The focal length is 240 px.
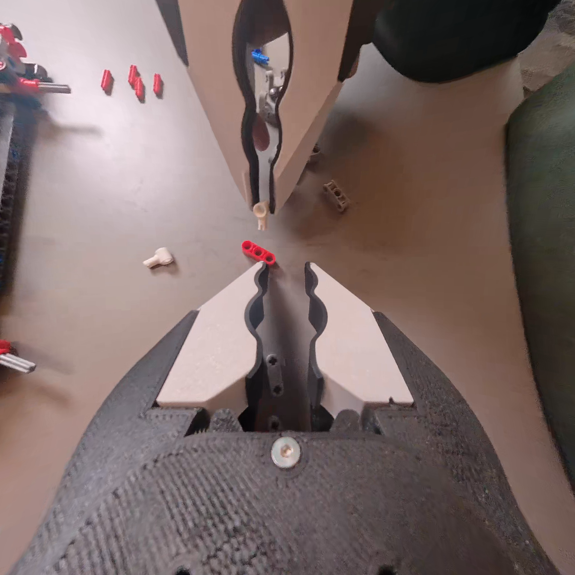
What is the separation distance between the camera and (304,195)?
0.174 m

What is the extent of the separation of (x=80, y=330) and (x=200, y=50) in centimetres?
15.0

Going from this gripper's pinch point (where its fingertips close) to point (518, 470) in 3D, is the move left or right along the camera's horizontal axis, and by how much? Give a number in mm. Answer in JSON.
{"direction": "right", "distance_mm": 147}

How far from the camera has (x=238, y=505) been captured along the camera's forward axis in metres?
0.043

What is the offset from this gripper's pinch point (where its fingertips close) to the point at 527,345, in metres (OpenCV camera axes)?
(0.173, 0.056, 0.021)

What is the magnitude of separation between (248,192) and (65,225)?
0.118 metres

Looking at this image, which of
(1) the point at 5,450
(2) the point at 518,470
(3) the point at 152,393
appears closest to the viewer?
(3) the point at 152,393

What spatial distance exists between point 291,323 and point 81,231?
0.464 feet

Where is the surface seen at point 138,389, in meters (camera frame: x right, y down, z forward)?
(-0.041, 0.028, 0.066)

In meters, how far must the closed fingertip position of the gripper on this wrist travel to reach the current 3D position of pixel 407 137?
0.152

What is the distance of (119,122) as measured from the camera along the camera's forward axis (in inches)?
6.54

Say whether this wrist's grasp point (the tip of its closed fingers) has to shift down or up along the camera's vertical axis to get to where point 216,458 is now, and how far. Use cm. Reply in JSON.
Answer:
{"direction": "down", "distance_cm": 4.9}

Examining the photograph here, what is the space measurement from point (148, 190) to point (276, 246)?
0.092m

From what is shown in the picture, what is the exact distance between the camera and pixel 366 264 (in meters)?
0.170

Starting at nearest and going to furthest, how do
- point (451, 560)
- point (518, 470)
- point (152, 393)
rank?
point (451, 560)
point (152, 393)
point (518, 470)

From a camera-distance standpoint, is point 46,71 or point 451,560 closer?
point 451,560

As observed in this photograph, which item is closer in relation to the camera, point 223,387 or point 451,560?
point 451,560

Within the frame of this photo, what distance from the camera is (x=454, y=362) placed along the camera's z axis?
0.537 feet

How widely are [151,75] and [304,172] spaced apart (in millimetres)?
132

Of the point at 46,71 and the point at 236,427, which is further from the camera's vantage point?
the point at 46,71

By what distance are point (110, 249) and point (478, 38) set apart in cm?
33.4

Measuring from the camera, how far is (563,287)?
0.157 m

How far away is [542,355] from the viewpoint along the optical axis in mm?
164

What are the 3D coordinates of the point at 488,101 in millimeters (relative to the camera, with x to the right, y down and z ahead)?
(181, -168, 217)

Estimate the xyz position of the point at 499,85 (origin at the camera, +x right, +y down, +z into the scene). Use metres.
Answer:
(0.196, -0.187, 0.223)

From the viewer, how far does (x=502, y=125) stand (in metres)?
0.213

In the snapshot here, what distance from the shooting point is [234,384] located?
6.8 cm
